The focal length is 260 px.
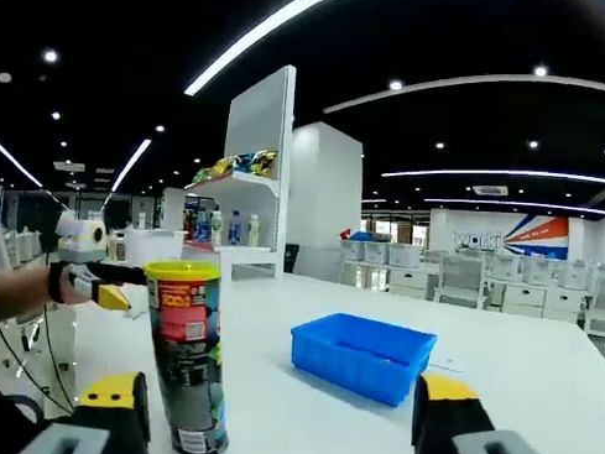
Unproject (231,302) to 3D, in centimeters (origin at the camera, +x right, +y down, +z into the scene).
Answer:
(-23.8, 25.4, 83.4)

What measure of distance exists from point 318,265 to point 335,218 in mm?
729

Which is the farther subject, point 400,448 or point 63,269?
point 63,269

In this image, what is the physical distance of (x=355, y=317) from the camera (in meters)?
0.51

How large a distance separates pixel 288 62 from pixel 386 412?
314.8 centimetres

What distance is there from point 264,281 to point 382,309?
0.63m

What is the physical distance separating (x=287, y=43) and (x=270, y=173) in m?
1.82

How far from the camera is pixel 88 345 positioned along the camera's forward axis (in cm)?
34.8

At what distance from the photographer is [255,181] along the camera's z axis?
131.9cm

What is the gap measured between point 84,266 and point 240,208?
132.5cm

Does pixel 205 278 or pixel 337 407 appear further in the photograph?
pixel 337 407

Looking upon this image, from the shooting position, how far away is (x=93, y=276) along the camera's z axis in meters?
0.27

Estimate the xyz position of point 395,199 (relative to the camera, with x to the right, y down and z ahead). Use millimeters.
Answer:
(2281, -700, 6130)

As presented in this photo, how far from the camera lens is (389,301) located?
101.0cm

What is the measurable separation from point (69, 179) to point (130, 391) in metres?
7.84

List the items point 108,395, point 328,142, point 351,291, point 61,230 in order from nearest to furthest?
point 108,395
point 61,230
point 351,291
point 328,142

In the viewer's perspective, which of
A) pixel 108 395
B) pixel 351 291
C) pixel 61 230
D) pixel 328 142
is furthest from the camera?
pixel 328 142

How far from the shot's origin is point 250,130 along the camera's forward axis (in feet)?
5.60

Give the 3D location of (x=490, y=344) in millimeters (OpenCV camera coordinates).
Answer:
(505, 289, 502)

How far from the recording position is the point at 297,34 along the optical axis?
2100 mm

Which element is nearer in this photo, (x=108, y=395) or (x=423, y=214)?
(x=108, y=395)

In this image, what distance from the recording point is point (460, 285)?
2.06 meters

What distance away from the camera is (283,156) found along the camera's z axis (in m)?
1.47
